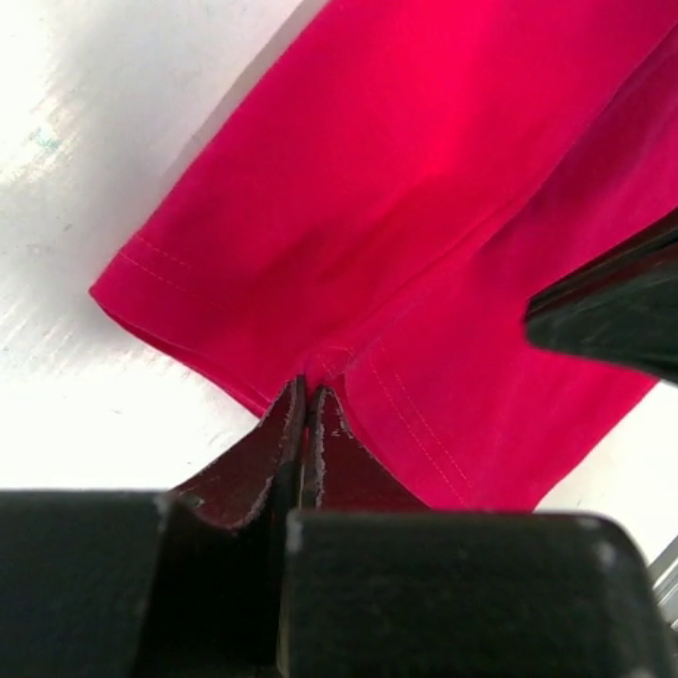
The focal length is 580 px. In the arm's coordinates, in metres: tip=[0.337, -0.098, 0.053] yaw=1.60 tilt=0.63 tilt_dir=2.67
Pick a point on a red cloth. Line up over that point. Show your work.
Red cloth: pixel (460, 135)
Spot straight below the gripper: (276, 346)
Offset right in the image ~ 0.061 m
Offset up in the image ~ 0.065 m
Image right, in the arm's axes = (cos(yaw), sin(yaw)) = (cos(1.60), sin(1.60)) = (-0.029, 1.000)
Image up, in the arm's axes = (-sin(yaw), cos(yaw)) = (-1.000, -0.029)
Move = offset right * image right + offset up * image up = 0.061 * (-0.029, 1.000) + 0.065 * (-1.000, -0.029) = (-0.067, 0.059) m
New position = tip + move = (0.337, -0.098) + (-0.067, 0.059) = (0.270, -0.039) m
Length of the move = sqrt((-0.067)**2 + 0.059**2) = 0.089 m
Already lined up (within 0.02 m)? 0.089 >= 0.02, so no
